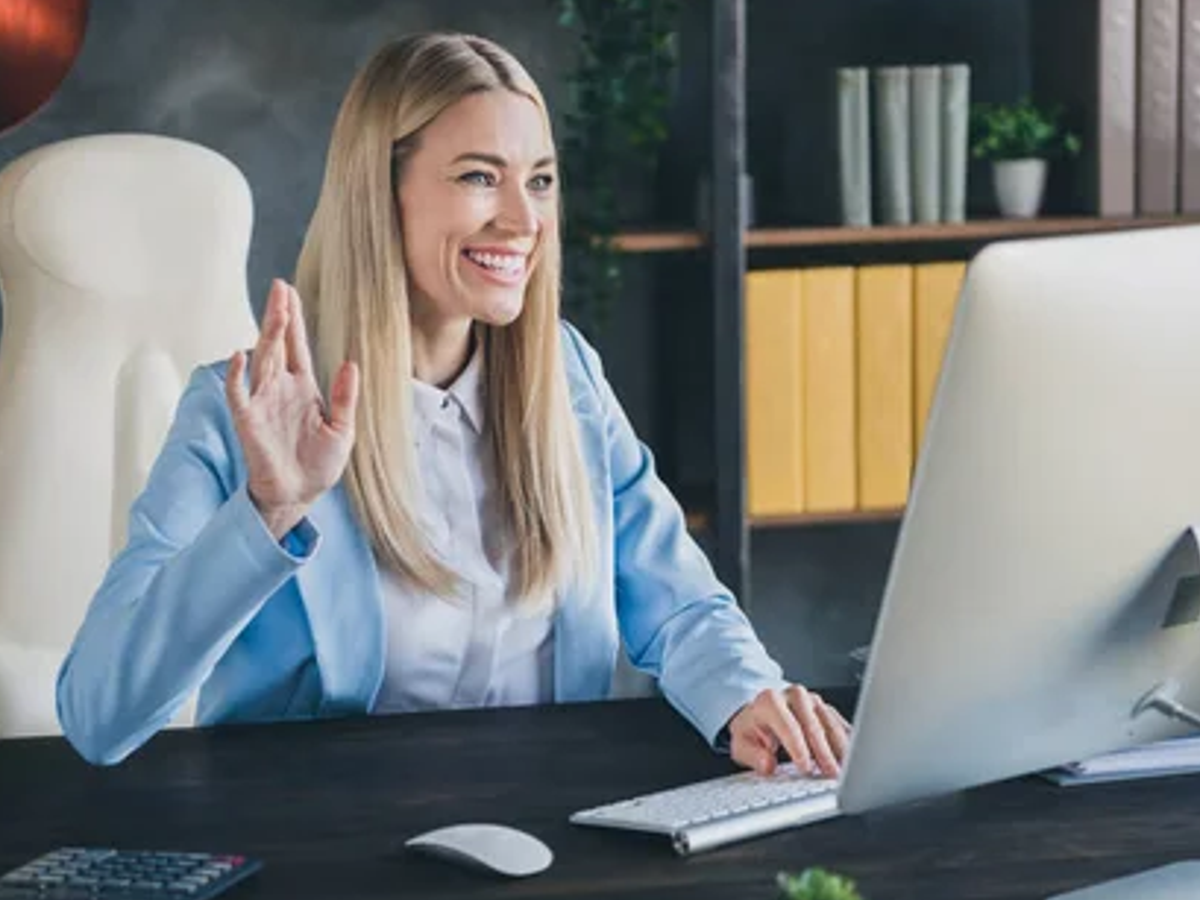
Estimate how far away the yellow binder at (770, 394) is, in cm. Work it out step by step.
Endpoints: (775, 270), (773, 517)
Real size ≈ 36.0 cm
Apparent size = √((775 − 773)² + (517 − 270)²) = 247 px
Focal length ≈ 2440 px
Distance = focal length × real size / apparent size = 2440 × 36.0 / 247 = 355.6 cm
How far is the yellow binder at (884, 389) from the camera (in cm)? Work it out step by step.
Endpoints: (884, 265), (884, 509)
Real size ≈ 36.2 cm
Apparent size = 509 − 265 = 244 px
Distance = focal length × real size / apparent size = 2440 × 36.2 / 244 = 362.0 cm
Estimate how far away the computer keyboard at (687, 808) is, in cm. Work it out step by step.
Endpoints: (569, 819), (839, 786)
Real size ≈ 20.0 cm
Apparent size = √((839 − 569)² + (819 − 786)²) = 272 px
Distance = focal length × real size / apparent size = 2440 × 20.0 / 272 = 179.4 cm
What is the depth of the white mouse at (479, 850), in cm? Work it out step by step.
Endpoints: (423, 833), (548, 868)
Real size ≈ 9.1 cm
Apparent size = √((548 − 423)² + (868 − 833)²) = 130 px
Distance = focal length × real size / apparent size = 2440 × 9.1 / 130 = 170.8 cm
